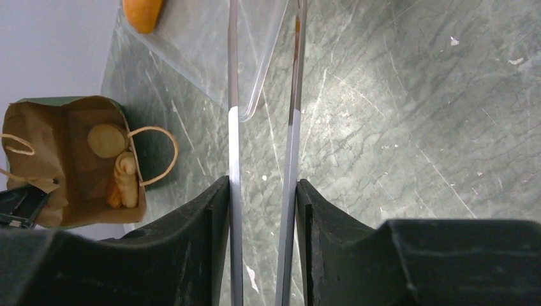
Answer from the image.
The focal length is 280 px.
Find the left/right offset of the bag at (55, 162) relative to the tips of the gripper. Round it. 33 centimetres to the left
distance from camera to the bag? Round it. about 41 centimetres
